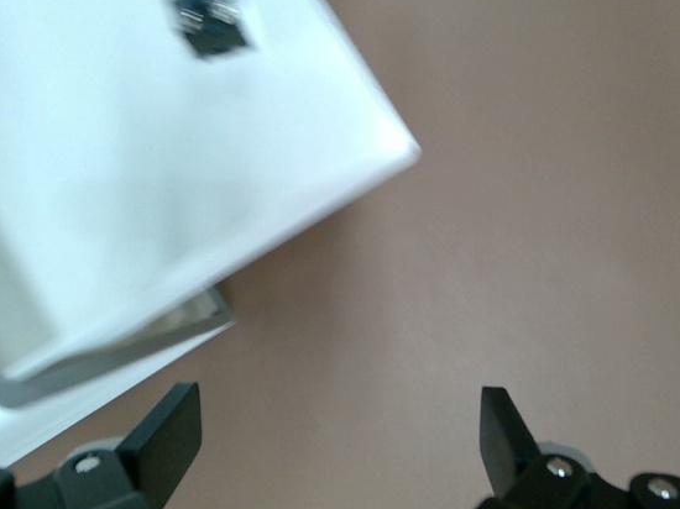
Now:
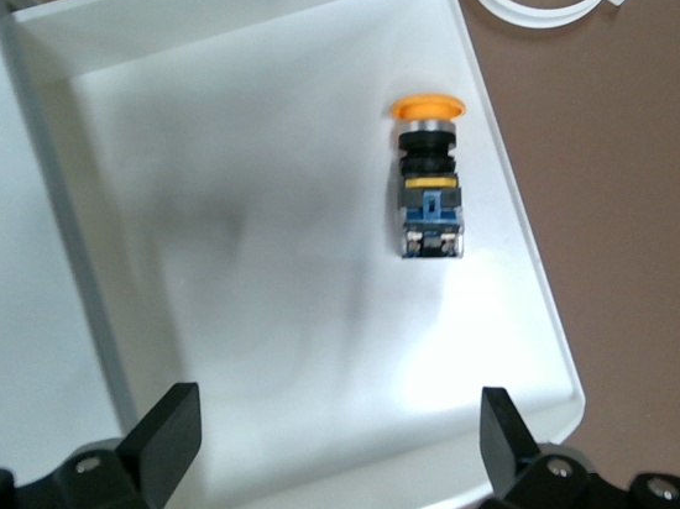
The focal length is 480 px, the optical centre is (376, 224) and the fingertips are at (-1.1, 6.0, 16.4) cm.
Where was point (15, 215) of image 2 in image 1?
out of view
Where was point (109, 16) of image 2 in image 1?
out of view
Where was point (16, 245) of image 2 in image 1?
out of view
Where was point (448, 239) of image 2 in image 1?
[229, 20]
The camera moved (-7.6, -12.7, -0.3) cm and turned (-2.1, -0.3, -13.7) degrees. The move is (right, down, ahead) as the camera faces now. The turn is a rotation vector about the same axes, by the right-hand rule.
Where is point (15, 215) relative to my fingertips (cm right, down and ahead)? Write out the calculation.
In image 1: out of view, so can't triangulate
Estimated depth ≈ 20.4 cm
Right of the camera ≈ -15.6 cm
Down from the camera ≈ -0.4 cm
From the fingertips = (right, down, depth) - fingertips = (-15.6, -0.4, 20.4) - (-1.1, 6.0, 16.4) = (-14.5, -6.4, 4.0) cm
Between the fingers? no
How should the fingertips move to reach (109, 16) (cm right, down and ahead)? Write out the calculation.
In image 1: out of view, so can't triangulate
Estimated depth ≈ 22.5 cm
Right of the camera ≈ -12.7 cm
Down from the camera ≈ -9.9 cm
From the fingertips = (right, down, depth) - fingertips = (-12.7, -9.9, 22.5) - (-1.1, 6.0, 16.4) = (-11.6, -15.9, 6.1) cm
Between the fingers? no
